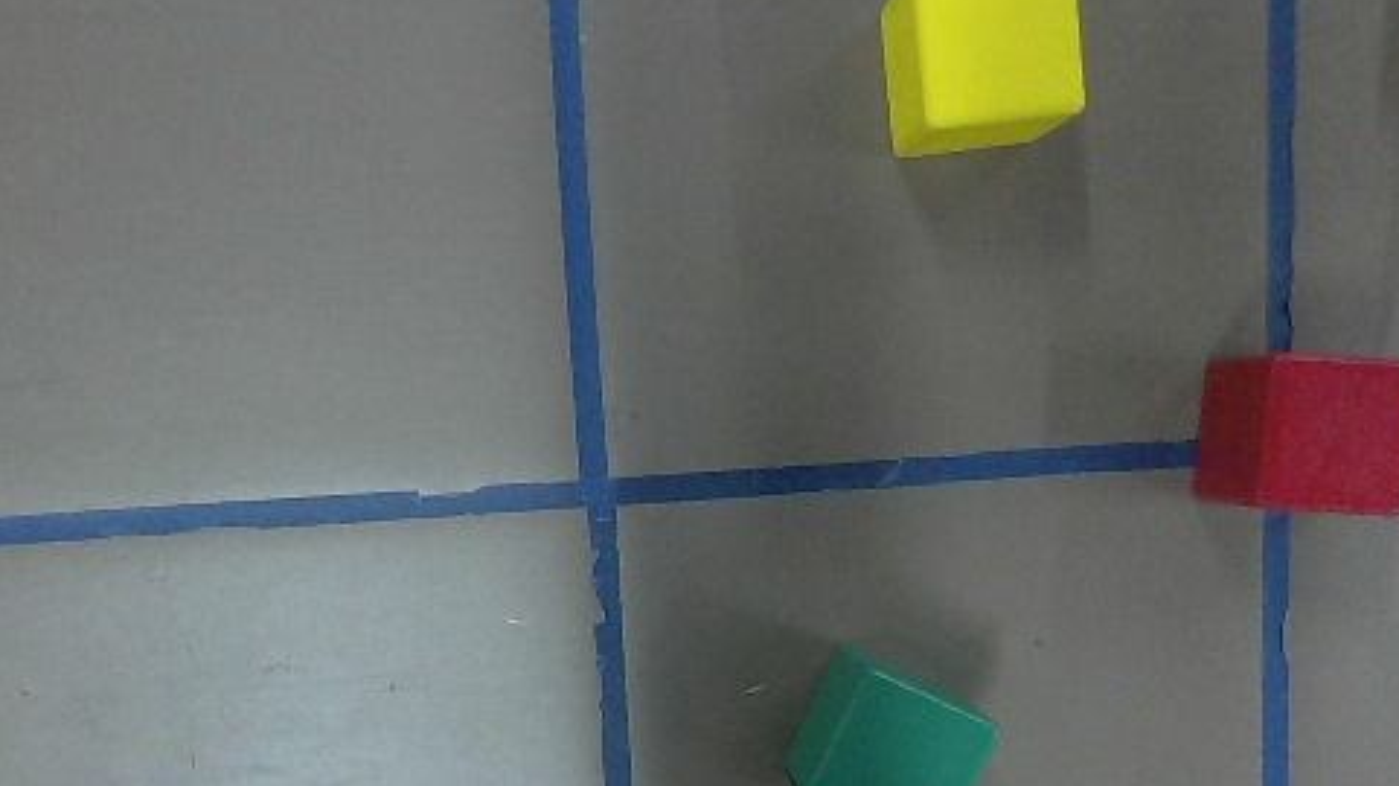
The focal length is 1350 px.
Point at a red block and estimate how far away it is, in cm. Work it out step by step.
Location: (1304, 429)
Endpoints: (1304, 511), (1313, 357)
Apparent span = √((1313 - 1304)² + (511 - 357)²) = 154 px
Actual span ≈ 4.8 cm
Distance = focal length × actual span / apparent span = 1350 × 4.8 / 154 = 42.1 cm
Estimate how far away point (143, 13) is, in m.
0.444
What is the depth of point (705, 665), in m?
0.477
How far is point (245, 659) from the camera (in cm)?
47.3
